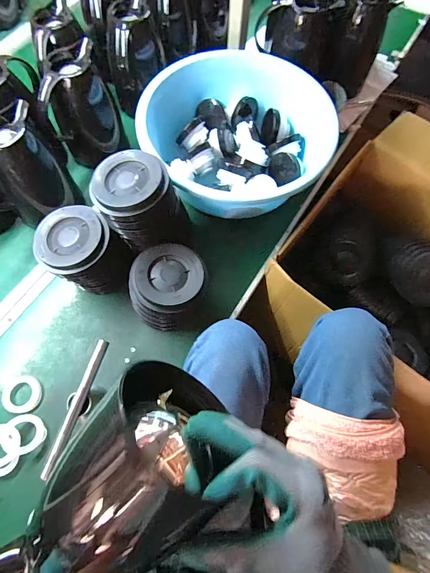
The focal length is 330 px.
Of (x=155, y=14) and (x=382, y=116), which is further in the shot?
(x=382, y=116)

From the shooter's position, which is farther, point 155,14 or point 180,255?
point 155,14

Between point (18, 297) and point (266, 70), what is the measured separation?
2.275 feet

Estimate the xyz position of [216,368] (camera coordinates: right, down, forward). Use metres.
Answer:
(0.002, 0.115, 0.457)

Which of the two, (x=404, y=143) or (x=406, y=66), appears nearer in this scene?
(x=404, y=143)

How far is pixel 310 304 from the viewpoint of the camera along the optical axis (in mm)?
590

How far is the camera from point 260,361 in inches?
19.03

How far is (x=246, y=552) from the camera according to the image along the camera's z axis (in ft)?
0.762

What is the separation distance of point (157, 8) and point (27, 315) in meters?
0.667

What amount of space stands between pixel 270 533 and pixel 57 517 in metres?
0.175

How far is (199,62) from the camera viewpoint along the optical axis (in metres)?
0.693

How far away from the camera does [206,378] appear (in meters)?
0.455

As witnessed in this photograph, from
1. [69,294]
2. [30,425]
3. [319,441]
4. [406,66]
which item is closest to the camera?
[319,441]

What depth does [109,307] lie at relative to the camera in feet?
2.008

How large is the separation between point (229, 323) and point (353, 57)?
696mm

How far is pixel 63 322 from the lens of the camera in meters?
0.595

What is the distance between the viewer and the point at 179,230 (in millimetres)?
620

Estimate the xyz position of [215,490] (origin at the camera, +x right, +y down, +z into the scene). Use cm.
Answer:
(0.0, 14.7, 23.7)

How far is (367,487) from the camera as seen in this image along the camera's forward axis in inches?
16.21

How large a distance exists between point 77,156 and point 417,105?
1342 mm

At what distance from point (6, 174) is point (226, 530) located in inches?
23.55

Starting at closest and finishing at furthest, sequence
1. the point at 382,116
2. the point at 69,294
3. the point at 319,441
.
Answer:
the point at 319,441 → the point at 69,294 → the point at 382,116

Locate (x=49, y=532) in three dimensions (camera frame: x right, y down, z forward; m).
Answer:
(-0.135, 0.201, 0.267)
